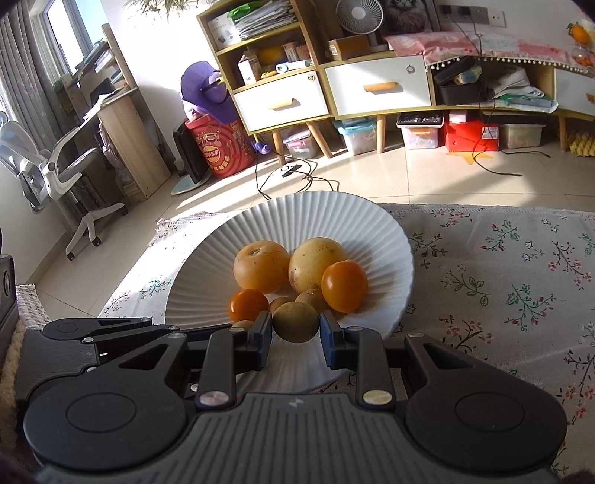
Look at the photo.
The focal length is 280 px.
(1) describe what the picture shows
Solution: A black gripper holds a small round brown item over a white ribbed plate of potato-like and orange round produce on a flowery cloth, with a sunlit room of cabinets, storage bins and an office chair behind.
(2) Which is closer to the camera if you compare the surface at 101,209 and the surface at 508,184?
Solution: The surface at 508,184.
(3) Quick sanity check: the plate @ 208,275 more than 46cm out from the camera?
Solution: No.
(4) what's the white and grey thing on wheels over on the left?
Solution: an office chair
(5) Estimate the distance from the camera to the floral tablecloth @ 502,283. (Unit: cm) A rough figure will do.
Solution: 18cm.
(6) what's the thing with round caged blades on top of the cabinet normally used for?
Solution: blowing air to cool people
(7) I'd like to know which is nearer the camera: the surface at 334,43 or the surface at 259,356.
Solution: The surface at 259,356.
